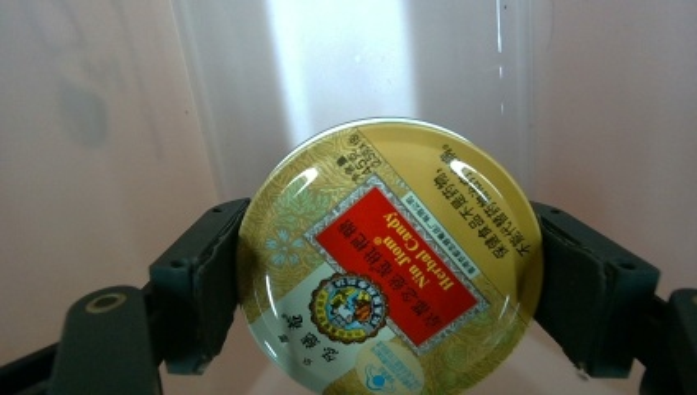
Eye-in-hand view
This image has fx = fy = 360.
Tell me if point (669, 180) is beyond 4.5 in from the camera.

yes

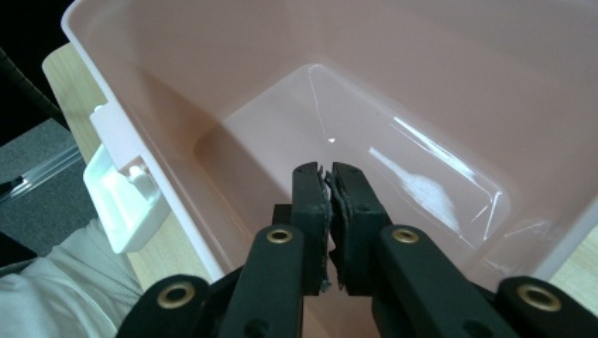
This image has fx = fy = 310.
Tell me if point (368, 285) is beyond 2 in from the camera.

yes

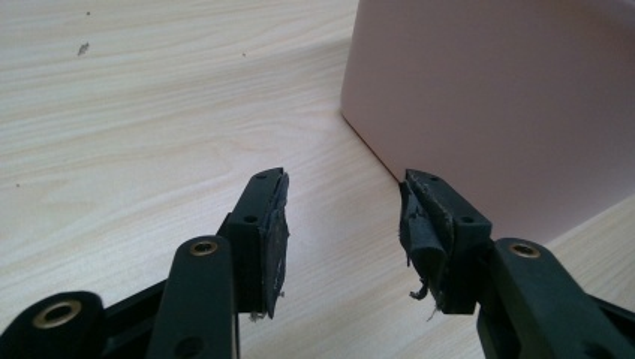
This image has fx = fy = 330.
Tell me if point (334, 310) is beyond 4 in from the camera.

yes

